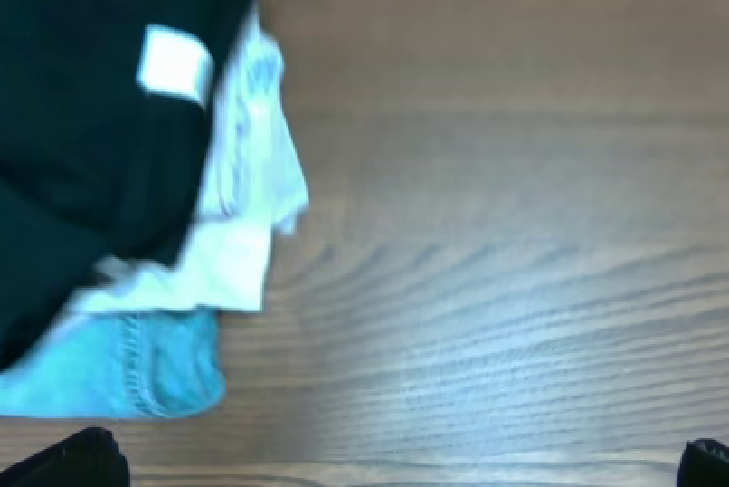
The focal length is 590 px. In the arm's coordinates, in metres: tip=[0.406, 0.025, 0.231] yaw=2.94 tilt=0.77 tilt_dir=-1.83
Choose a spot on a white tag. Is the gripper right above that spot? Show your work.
White tag: at (176, 64)
Where the gripper would land: (373, 449)
Gap right in the image ≈ -0.094 m
Gap up in the image ≈ 0.164 m
Image right, in the arm's axes = (cos(yaw), sin(yaw)) = (cos(2.94), sin(2.94)) = (-0.980, 0.200)
Image up, in the arm's axes = (-sin(yaw), cos(yaw)) = (-0.200, -0.980)
Move = gap right · image right + gap up · image up = -0.094 · (-0.980, 0.200) + 0.164 · (-0.200, -0.980) = (0.059, -0.180) m
Goal = tip + move = (0.406, 0.025) + (0.059, -0.180) = (0.465, -0.155) m
Length of the move = √(0.059² + (-0.180)²) = 0.189 m
Lined up (within 0.02 m)? 0.189 ≥ 0.02, so no
